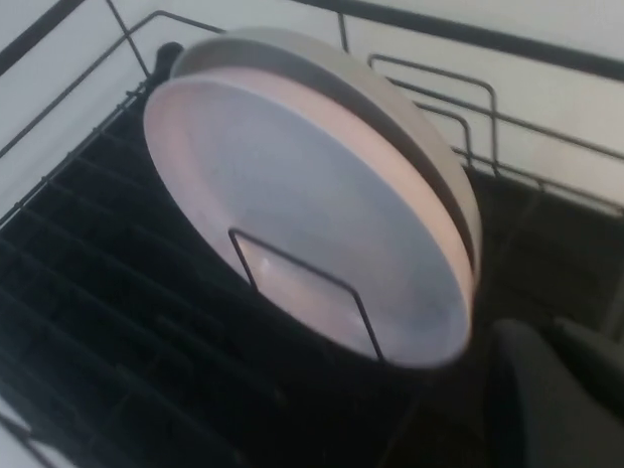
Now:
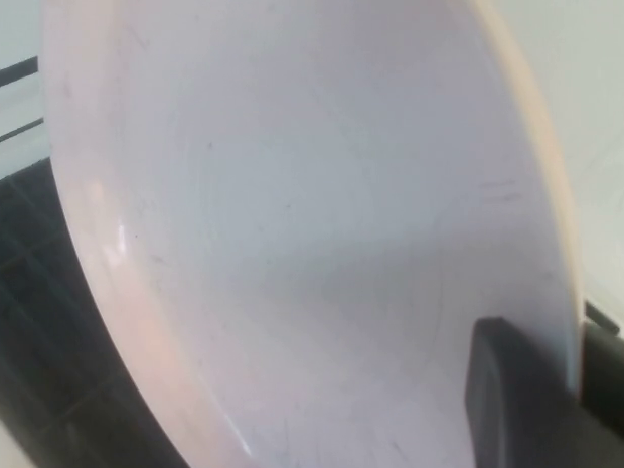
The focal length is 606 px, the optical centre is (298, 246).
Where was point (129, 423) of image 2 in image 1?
[186, 397]
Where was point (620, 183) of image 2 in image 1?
out of view
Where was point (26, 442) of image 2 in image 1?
[91, 447]
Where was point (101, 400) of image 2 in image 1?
[153, 383]
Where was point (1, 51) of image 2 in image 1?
out of view
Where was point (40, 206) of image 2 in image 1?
[56, 221]
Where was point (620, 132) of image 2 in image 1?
out of view
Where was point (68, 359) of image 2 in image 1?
[113, 354]
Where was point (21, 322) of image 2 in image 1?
[61, 334]
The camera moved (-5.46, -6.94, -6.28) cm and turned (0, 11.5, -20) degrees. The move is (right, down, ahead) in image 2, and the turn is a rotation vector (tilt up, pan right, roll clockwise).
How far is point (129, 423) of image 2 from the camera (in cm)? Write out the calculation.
Match in image 1: (186, 397)
Lens distortion: small
Without the rotation = (186, 397) rotated by (0, -11.5, 20) degrees = (6, 335)
Parallax in x = 6 - 129 = -123 px
Pixels from centre = 6 - 298 = -292 px
Depth = (focal length * move right - pixels from centre * move ahead) / parallax = (606 * (-5.46) - (-292) * (-6.28)) / (-123) = (-3308.76 - 1833.76) / (-123) = -5142.52 / (-123) = 41.8 cm
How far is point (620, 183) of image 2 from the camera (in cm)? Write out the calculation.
Match in image 1: out of view, so can't triangulate
Depth ~ 46.0 cm
